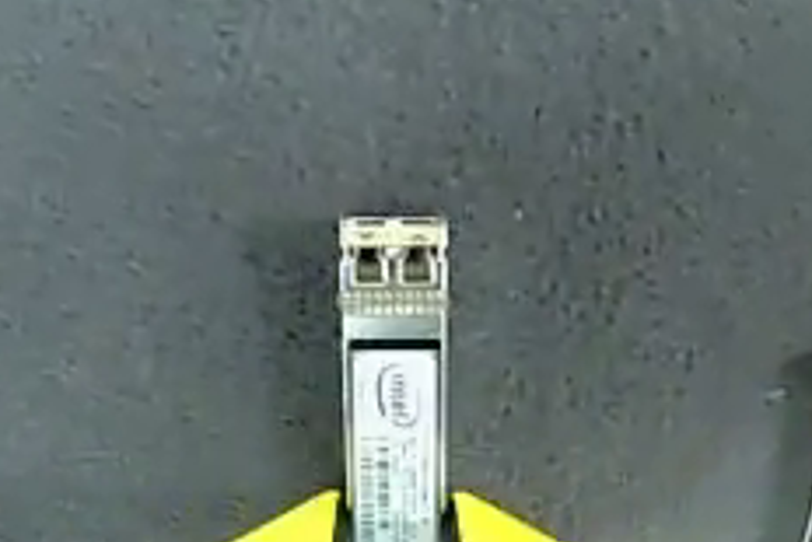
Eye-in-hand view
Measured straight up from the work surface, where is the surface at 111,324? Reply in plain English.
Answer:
Its height is 0 mm.
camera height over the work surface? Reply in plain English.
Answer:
The camera is at 106 mm.
